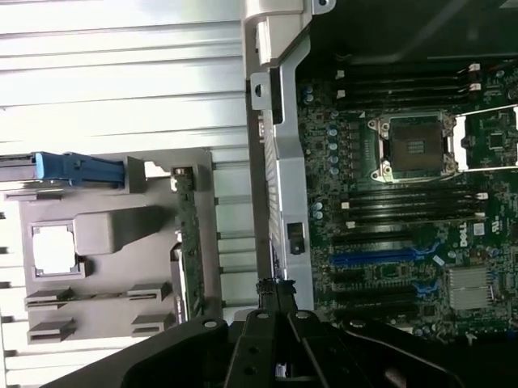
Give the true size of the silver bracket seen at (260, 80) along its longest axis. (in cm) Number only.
2.4
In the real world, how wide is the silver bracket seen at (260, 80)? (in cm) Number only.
1.3
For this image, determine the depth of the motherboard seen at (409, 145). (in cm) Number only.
34.5
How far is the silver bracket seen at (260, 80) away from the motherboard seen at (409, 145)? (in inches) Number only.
8.4
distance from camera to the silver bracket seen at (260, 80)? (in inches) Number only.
8.2
